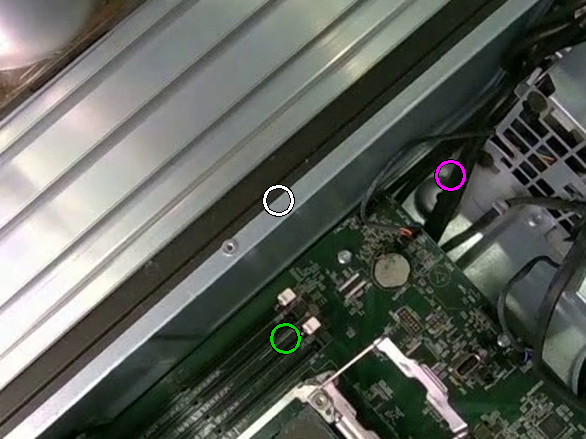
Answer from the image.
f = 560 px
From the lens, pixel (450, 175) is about 0.336 meters away.
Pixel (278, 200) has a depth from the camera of 0.176 meters.
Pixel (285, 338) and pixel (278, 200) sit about 0.152 meters from each other.
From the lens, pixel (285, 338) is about 0.310 meters away.
